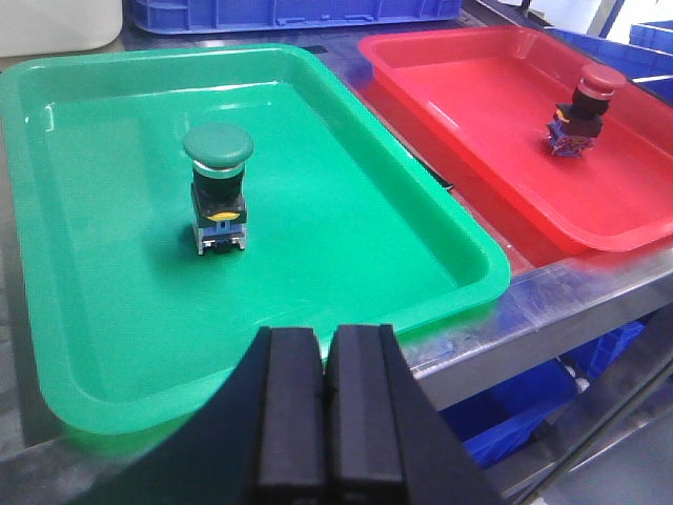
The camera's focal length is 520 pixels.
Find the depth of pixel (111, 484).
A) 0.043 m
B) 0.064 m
B
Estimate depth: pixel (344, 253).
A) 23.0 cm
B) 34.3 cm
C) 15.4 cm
B
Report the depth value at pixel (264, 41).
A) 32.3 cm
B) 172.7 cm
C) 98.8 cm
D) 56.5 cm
D
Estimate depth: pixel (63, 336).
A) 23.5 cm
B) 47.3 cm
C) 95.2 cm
A
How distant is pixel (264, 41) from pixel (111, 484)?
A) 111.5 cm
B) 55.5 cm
B
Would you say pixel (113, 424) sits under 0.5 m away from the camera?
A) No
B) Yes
B
